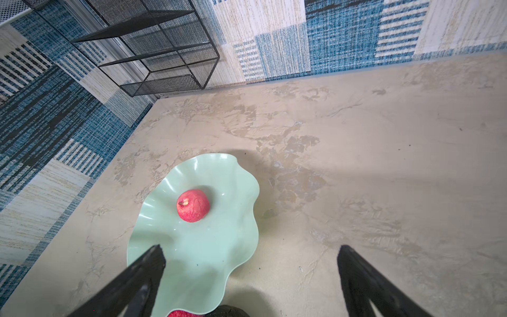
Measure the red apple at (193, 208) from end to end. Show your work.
True size ≈ 5.2 cm
Endpoints: (185, 191), (199, 219)
Size in the image = √((199 - 185)² + (219 - 191)²) = 31 px
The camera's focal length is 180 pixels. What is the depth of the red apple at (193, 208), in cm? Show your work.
Depth = focal length × true size / size in the image = 180 × 5.2 / 31 = 30.2 cm
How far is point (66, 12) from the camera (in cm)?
53.2
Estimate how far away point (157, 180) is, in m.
0.450
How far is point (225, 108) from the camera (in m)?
0.515
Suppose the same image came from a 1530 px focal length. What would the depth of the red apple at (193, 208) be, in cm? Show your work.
Depth = focal length × true size / size in the image = 1530 × 5.2 / 31 = 256.6 cm
